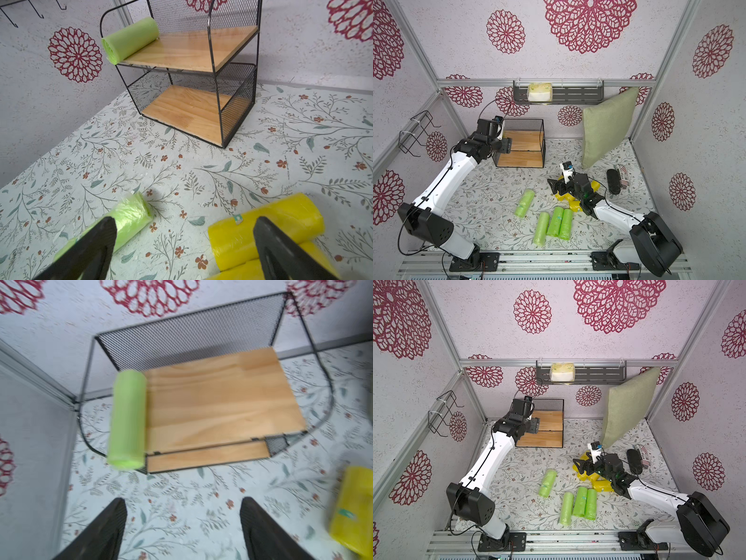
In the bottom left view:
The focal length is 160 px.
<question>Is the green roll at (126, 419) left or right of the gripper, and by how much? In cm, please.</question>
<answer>7.9cm left</answer>
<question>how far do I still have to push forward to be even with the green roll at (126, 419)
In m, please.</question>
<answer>~0.122m</answer>
